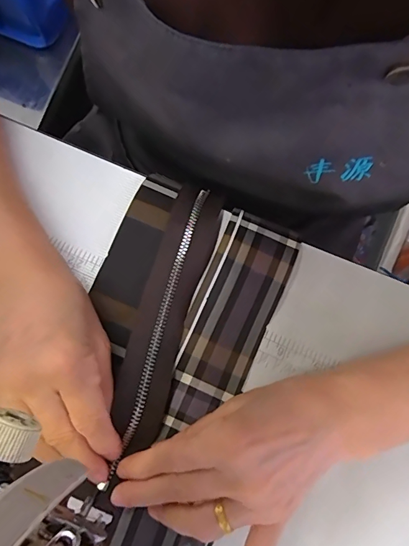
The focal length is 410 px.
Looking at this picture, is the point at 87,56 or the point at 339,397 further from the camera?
the point at 87,56

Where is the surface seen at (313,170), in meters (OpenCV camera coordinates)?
(0.064, -0.060, 0.241)

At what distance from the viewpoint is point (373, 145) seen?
0.737 ft

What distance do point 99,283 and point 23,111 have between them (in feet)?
1.394

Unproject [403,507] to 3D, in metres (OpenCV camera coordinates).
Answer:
(0.124, 0.146, 0.256)

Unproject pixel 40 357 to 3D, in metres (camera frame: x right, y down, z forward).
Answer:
(-0.080, 0.041, 0.200)

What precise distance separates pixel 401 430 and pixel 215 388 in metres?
0.109

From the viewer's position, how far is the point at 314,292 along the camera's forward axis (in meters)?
0.277

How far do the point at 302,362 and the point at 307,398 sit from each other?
0.043 metres

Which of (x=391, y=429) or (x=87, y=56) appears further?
(x=87, y=56)

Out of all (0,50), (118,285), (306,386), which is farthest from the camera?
(0,50)

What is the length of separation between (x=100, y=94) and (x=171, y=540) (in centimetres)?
29.8

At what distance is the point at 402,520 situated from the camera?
0.255m

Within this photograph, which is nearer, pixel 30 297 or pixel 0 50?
pixel 30 297

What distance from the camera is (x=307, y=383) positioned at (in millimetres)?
238

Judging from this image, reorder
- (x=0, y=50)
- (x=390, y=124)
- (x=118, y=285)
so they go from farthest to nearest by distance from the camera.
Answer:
(x=0, y=50) > (x=118, y=285) > (x=390, y=124)

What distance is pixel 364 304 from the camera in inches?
10.84

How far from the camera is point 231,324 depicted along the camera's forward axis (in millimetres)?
271

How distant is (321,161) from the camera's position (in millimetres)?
235

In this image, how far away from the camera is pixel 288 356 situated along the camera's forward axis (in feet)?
0.885

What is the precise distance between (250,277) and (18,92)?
486 millimetres

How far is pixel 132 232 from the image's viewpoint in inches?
10.87

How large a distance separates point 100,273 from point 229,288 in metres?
0.086
